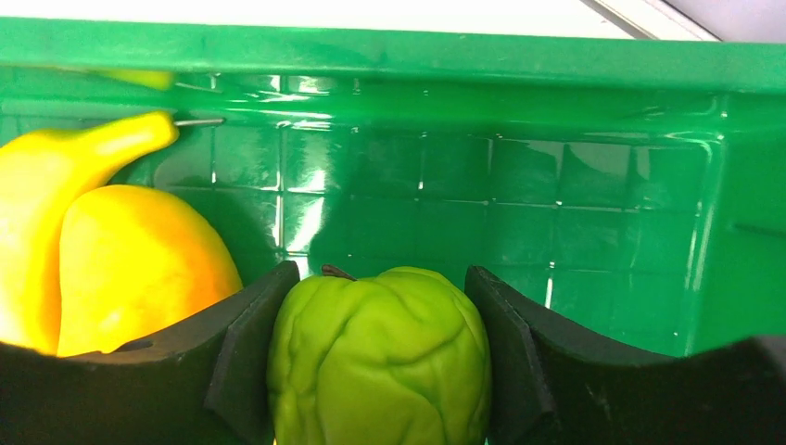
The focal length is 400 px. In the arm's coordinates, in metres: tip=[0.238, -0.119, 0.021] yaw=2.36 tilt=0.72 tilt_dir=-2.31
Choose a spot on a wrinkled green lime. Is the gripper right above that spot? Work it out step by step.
Wrinkled green lime: pixel (380, 357)
Going straight down, the gripper lands at: (381, 271)
Error right in the image ≈ 0.003 m
Error up in the image ≈ -0.001 m
Image right, in the arm's axes = (cos(yaw), sin(yaw)) = (cos(2.36), sin(2.36)) = (-0.710, 0.704)
Image up, in the arm's axes = (-sin(yaw), cos(yaw)) = (-0.704, -0.710)
Move = error right × image right + error up × image up = 0.003 × (-0.710, 0.704) + (-0.001) × (-0.704, -0.710) = (-0.001, 0.003) m
Goal = tip + move = (0.238, -0.119) + (-0.001, 0.003) = (0.237, -0.116) m
Distance to move = √((-0.001)² + 0.003²) = 0.003 m
Lined up (within 0.02 m)? 0.003 < 0.02, so yes
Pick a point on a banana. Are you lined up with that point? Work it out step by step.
Banana: pixel (57, 185)
Going straight down, the gripper lands at: (381, 271)
Error right in the image ≈ -0.112 m
Error up in the image ≈ 0.032 m
Image right, in the arm's axes = (cos(yaw), sin(yaw)) = (cos(2.36), sin(2.36)) = (-0.710, 0.704)
Image up, in the arm's axes = (-sin(yaw), cos(yaw)) = (-0.704, -0.710)
Move = error right × image right + error up × image up = -0.112 × (-0.710, 0.704) + 0.032 × (-0.704, -0.710) = (0.057, -0.102) m
Goal = tip + move = (0.238, -0.119) + (0.057, -0.102) = (0.295, -0.221) m
Distance to move = √(0.057² + (-0.102)²) = 0.117 m
Lined up (within 0.02 m)? 0.117 ≥ 0.02, so no
